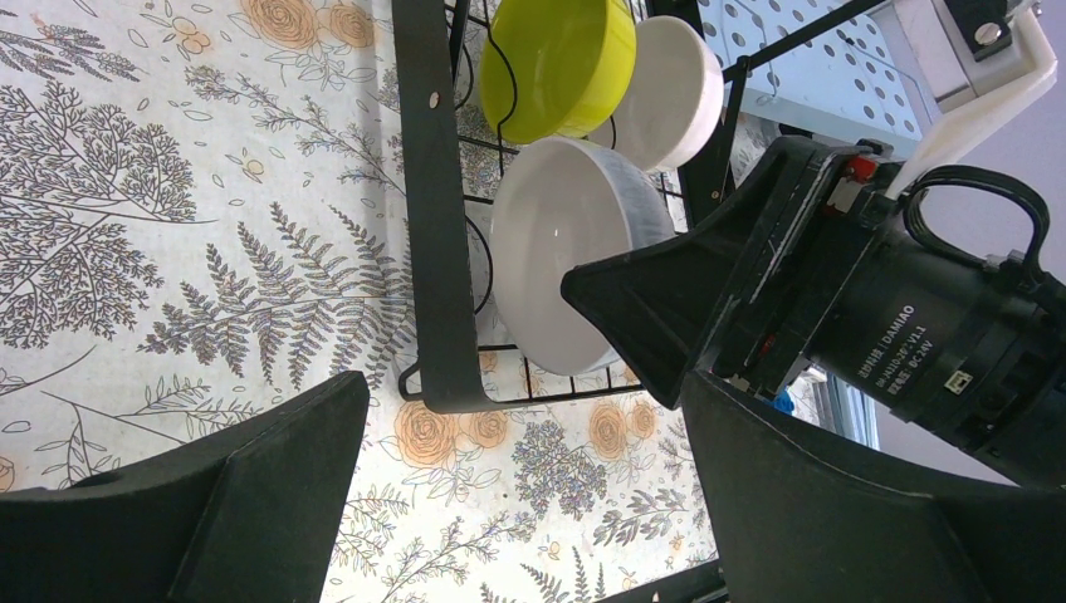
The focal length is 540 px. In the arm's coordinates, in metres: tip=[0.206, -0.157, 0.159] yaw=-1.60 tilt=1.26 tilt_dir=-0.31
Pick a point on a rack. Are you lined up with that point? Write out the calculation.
Rack: pixel (445, 364)
Where the gripper would land, going straight down: (322, 412)
Offset right in the image ≈ 0.035 m
Offset up in the image ≈ 0.021 m
Image right, in the arm's axes = (cos(yaw), sin(yaw)) = (cos(-1.60), sin(-1.60)) = (-0.029, -1.000)
Image up, in the arm's axes = (-sin(yaw), cos(yaw)) = (1.000, -0.029)
Move = offset right * image right + offset up * image up = 0.035 * (-0.029, -1.000) + 0.021 * (1.000, -0.029) = (0.020, -0.036) m
Target = tip + move = (0.206, -0.157) + (0.020, -0.036) = (0.226, -0.193) m
Length of the move = sqrt(0.020^2 + (-0.036)^2) = 0.041 m
Lined up (within 0.02 m)? 0.041 >= 0.02, so no
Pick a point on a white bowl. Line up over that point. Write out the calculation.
White bowl: pixel (578, 207)
Where the gripper would land, going straight down: (322, 412)
Offset right in the image ≈ 0.090 m
Offset up in the image ≈ 0.106 m
Image right, in the arm's axes = (cos(yaw), sin(yaw)) = (cos(-1.60), sin(-1.60)) = (-0.029, -1.000)
Image up, in the arm's axes = (-sin(yaw), cos(yaw)) = (1.000, -0.029)
Move = offset right * image right + offset up * image up = 0.090 * (-0.029, -1.000) + 0.106 * (1.000, -0.029) = (0.103, -0.093) m
Target = tip + move = (0.206, -0.157) + (0.103, -0.093) = (0.309, -0.250) m
Length of the move = sqrt(0.103^2 + (-0.093)^2) = 0.139 m
Lined up before moving (within 0.02 m)? 0.139 >= 0.02, so no
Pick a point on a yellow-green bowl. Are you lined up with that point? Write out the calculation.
Yellow-green bowl: pixel (565, 38)
Where the gripper would land, going straight down: (322, 412)
Offset right in the image ≈ 0.096 m
Offset up in the image ≈ 0.231 m
Image right, in the arm's axes = (cos(yaw), sin(yaw)) = (cos(-1.60), sin(-1.60)) = (-0.029, -1.000)
Image up, in the arm's axes = (-sin(yaw), cos(yaw)) = (1.000, -0.029)
Move = offset right * image right + offset up * image up = 0.096 * (-0.029, -1.000) + 0.231 * (1.000, -0.029) = (0.228, -0.103) m
Target = tip + move = (0.206, -0.157) + (0.228, -0.103) = (0.434, -0.260) m
Length of the move = sqrt(0.228^2 + (-0.103)^2) = 0.250 m
Lined up (within 0.02 m)? 0.250 >= 0.02, so no
